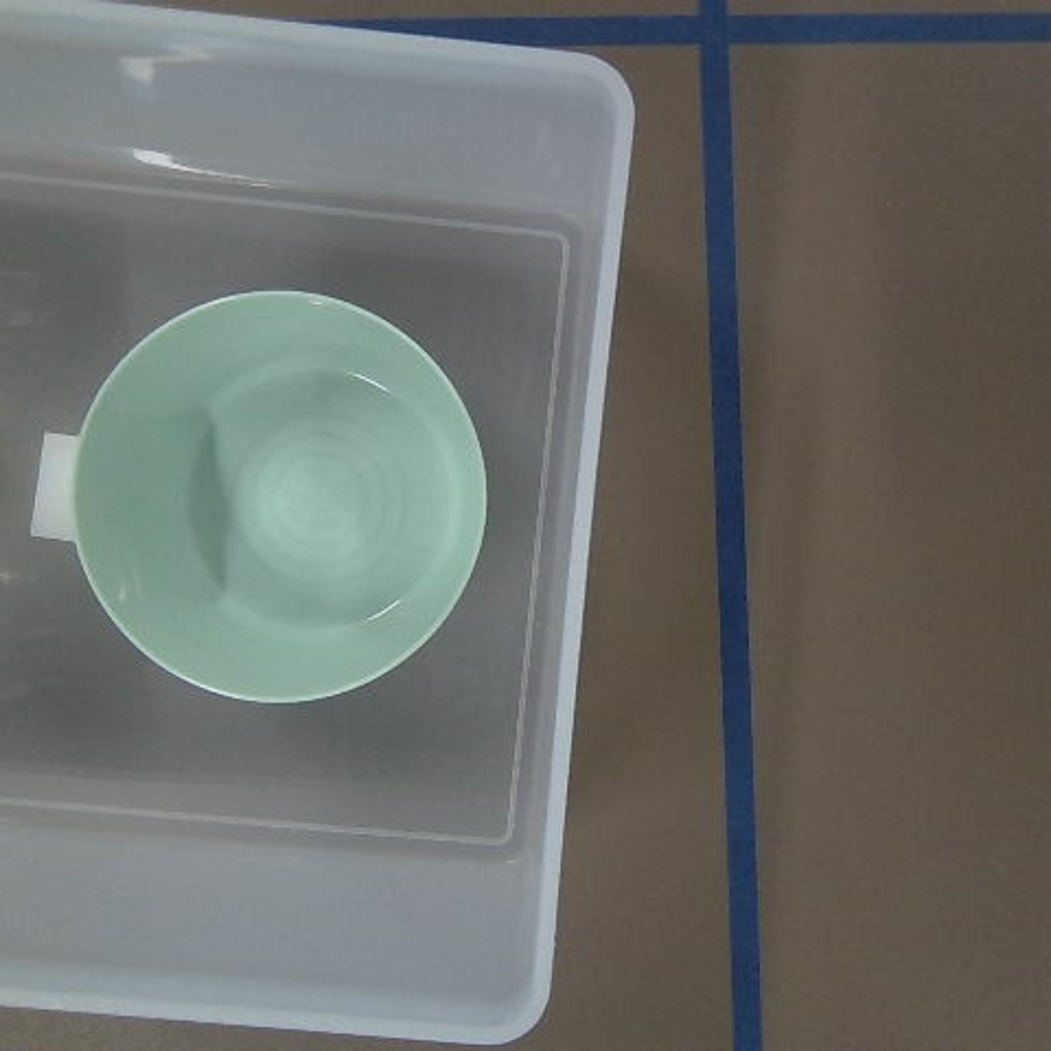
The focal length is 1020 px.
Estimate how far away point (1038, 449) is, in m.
0.353
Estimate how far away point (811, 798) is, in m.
0.350
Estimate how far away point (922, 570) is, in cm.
35.2
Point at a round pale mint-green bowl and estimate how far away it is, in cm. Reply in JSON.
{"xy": [281, 491], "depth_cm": 34.1}
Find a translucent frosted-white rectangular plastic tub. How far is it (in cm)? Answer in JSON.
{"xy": [158, 848], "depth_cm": 33.5}
